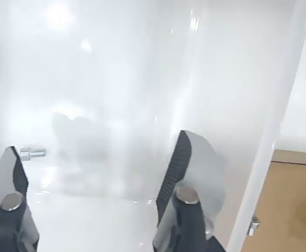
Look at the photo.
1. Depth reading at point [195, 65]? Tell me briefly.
Approximately 20.4 centimeters.
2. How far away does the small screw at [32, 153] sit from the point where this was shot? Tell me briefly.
That's 18.2 centimeters.
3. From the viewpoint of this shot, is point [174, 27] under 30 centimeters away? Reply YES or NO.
YES
